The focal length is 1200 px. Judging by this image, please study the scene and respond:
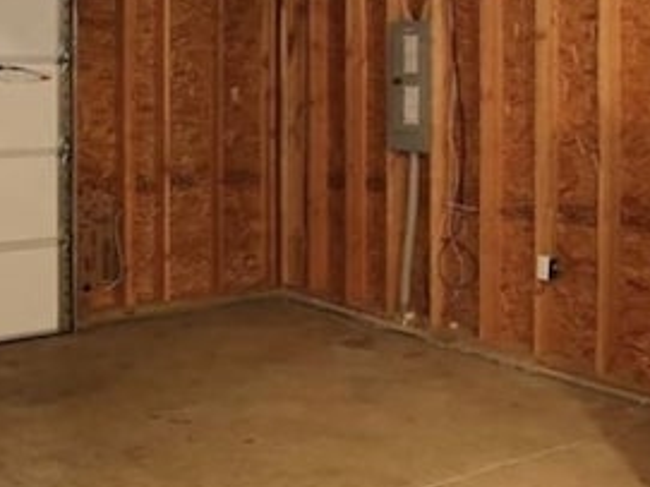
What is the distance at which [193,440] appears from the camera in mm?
4906

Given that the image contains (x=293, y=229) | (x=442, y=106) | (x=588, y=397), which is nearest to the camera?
(x=588, y=397)

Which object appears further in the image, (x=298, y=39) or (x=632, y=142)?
(x=298, y=39)

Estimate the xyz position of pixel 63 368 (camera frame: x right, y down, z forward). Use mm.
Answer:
(-1328, 634, 6143)

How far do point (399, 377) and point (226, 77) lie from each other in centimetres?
261

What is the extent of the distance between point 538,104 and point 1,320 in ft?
10.4

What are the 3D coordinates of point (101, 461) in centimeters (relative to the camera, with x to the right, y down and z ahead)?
(-85, 84, 463)

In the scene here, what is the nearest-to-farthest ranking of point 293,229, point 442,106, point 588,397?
point 588,397 < point 442,106 < point 293,229

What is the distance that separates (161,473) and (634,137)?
2.68 meters

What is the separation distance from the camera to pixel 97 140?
7139 mm

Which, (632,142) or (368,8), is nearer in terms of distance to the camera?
(632,142)

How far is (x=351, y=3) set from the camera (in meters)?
7.17

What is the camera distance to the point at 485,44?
20.5 feet

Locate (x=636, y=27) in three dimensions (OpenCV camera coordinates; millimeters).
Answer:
(1438, -995, 5530)

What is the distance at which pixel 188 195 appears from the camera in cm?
753

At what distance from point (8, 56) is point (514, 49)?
9.04 feet

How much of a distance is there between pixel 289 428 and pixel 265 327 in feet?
6.59

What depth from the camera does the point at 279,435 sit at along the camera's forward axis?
4.97 metres

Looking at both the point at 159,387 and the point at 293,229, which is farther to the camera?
the point at 293,229

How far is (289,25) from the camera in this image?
7779mm

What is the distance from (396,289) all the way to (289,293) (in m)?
1.09

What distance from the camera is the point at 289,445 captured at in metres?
4.84

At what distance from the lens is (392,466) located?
4552 millimetres
